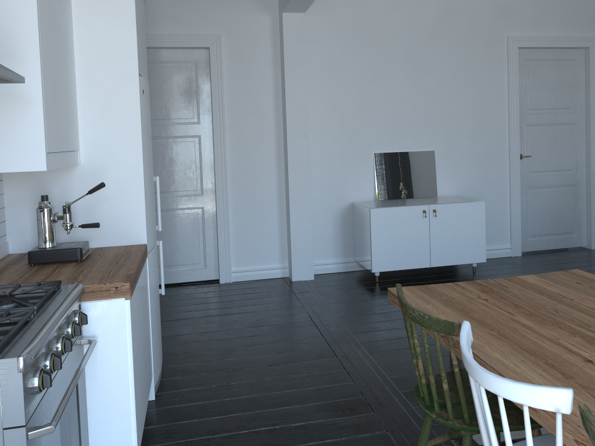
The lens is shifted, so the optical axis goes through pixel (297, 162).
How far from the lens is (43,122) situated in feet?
6.81

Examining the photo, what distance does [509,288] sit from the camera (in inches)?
91.4

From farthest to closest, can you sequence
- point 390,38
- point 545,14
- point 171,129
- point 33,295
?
1. point 545,14
2. point 390,38
3. point 171,129
4. point 33,295

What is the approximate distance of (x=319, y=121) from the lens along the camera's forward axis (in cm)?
529

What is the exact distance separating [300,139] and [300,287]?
1427mm

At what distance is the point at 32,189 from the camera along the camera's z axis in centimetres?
268

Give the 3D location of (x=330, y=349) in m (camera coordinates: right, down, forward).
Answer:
(0.22, 1.26, 3.44)

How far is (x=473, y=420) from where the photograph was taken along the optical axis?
1748mm

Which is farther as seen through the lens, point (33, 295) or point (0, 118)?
point (0, 118)

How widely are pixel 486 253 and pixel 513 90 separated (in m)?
1.85

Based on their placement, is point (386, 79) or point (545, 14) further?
point (545, 14)

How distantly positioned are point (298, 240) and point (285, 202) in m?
0.42

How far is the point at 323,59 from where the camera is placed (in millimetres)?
5279

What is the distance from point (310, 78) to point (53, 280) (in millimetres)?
3620

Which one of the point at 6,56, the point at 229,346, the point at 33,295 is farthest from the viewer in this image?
the point at 229,346

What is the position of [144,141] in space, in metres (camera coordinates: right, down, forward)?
(-0.85, -0.12, 2.87)

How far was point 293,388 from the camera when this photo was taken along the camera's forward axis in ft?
9.59

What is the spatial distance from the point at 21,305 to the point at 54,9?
1.34 m

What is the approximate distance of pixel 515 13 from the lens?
570 cm

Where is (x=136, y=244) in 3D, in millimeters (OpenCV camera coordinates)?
(-875, 451, 2786)

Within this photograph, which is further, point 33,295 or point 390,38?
point 390,38

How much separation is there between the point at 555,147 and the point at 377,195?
2275 mm

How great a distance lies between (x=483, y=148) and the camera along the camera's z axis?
5684mm
